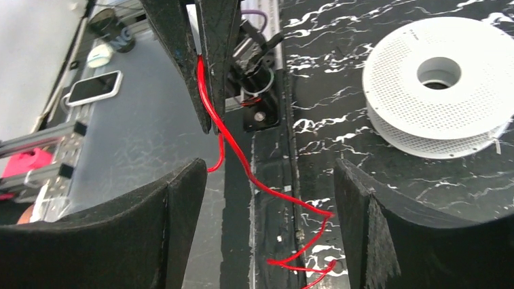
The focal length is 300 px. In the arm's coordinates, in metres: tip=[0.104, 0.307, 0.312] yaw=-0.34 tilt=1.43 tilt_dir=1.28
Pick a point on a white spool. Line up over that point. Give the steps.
White spool: pixel (453, 54)
Where the gripper would land: (349, 252)
Gap right in the image ≈ 0.182 m
Gap up in the image ≈ 0.228 m
Image right, in the arm's axes = (cos(yaw), sin(yaw)) = (cos(-0.34), sin(-0.34)) = (0.943, -0.333)
Image up, in the arm's axes = (-sin(yaw), cos(yaw)) = (0.333, 0.943)
Move = gap right × image right + gap up × image up = 0.182 × (0.943, -0.333) + 0.228 × (0.333, 0.943) = (0.248, 0.154) m
New position = tip + move = (0.104, 0.307) + (0.248, 0.154) = (0.352, 0.461) m
Length of the move = √(0.248² + 0.154²) = 0.292 m
Lined up before moving (within 0.02 m)? 0.292 ≥ 0.02, so no
